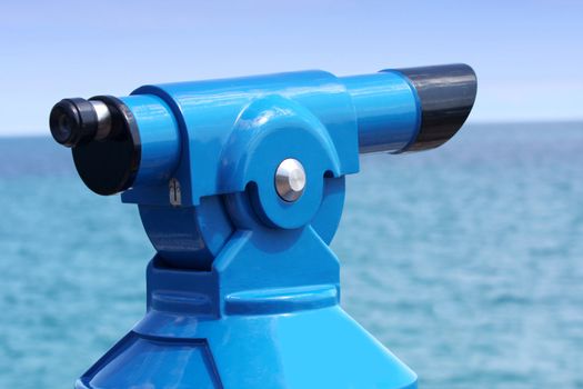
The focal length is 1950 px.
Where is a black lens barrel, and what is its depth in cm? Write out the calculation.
Pixel: (441, 101)
Opposite edges: (429, 148), (451, 65)
Size in the image = sqrt((451 - 429)^2 + (148 - 65)^2) = 86 px
Physical size ≈ 11.6 cm
Depth = focal length * physical size / size in the image = 1950 * 11.6 / 86 = 263.0 cm
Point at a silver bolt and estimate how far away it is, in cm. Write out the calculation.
Pixel: (290, 179)
Opposite edges: (289, 201), (291, 158)
Size in the image = sqrt((291 - 289)^2 + (201 - 158)^2) = 43 px
Physical size ≈ 5.2 cm
Depth = focal length * physical size / size in the image = 1950 * 5.2 / 43 = 235.8 cm
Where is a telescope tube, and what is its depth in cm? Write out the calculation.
Pixel: (217, 108)
Opposite edges: (57, 141), (473, 95)
Size in the image = sqrt((473 - 57)^2 + (141 - 95)^2) = 419 px
Physical size ≈ 50.4 cm
Depth = focal length * physical size / size in the image = 1950 * 50.4 / 419 = 234.6 cm
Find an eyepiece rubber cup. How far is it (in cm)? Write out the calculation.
Pixel: (73, 121)
Opposite edges: (53, 137), (92, 106)
Size in the image = sqrt((92 - 53)^2 + (137 - 106)^2) = 50 px
Physical size ≈ 5.8 cm
Depth = focal length * physical size / size in the image = 1950 * 5.8 / 50 = 226.2 cm
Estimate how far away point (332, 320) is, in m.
2.390
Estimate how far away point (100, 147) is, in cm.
232.5
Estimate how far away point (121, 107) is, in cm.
227.4
